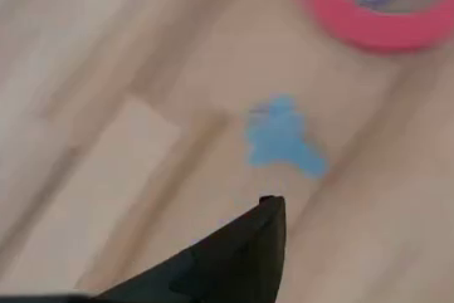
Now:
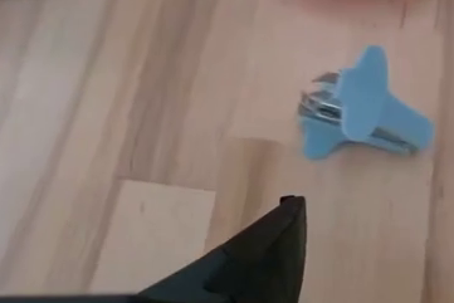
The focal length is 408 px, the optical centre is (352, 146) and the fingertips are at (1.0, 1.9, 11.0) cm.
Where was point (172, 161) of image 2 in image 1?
[162, 96]
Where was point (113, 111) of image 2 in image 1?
[137, 42]
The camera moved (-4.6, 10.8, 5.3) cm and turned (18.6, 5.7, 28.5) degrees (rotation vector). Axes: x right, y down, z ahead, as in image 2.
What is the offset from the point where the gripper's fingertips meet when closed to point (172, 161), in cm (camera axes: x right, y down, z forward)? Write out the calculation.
In image 1: (162, 96)
Lens distortion: small
Corrected for the turn = (162, 96) rotated by (-18.6, -5.7, -28.5) degrees = (133, 345)
Shift in y = 345 - 161 = 184 px
Pixels from centre = 345 - 146 = 199 px
Depth = (focal length * move down - pixels from centre * move ahead) / shift = (408 * 10.8 - 199 * 5.3) / 184 = (4406.4 - 1054.7) / 184 = 3351.7 / 184 = 18.2 cm
Right of the camera = (x - centre x) * depth / focal length = (172 - 352) * 18.2 / 408 = -8.0 cm
Down from the camera = (y - centre y) * depth / focal length = (161 - 146) * 18.2 / 408 = 0.7 cm
From the fingertips = (right, down, depth) - fingertips = (-8.0, 0.7, 18.2) - (1.0, 1.9, 11.0) = (-9.0, -1.2, 7.2) cm
Between the fingers? no
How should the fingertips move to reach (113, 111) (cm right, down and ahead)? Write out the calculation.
In image 1: (137, 42)
Lens distortion: small
Corrected for the turn = (137, 42) rotated by (-18.6, -5.7, -28.5) degrees = (88, 303)
Shift in y = 303 - 111 = 192 px
Pixels from centre = 303 - 146 = 157 px
Depth = (focal length * move down - pixels from centre * move ahead) / shift = (408 * 10.8 - 157 * 5.3) / 192 = (4406.4 - 832.1) / 192 = 3574.3 / 192 = 18.6 cm
Right of the camera = (x - centre x) * depth / focal length = (113 - 352) * 18.6 / 408 = -10.9 cm
Down from the camera = (y - centre y) * depth / focal length = (111 - 146) * 18.6 / 408 = -1.6 cm
From the fingertips = (right, down, depth) - fingertips = (-10.9, -1.6, 18.6) - (1.0, 1.9, 11.0) = (-11.9, -3.5, 7.6) cm
Between the fingers? no
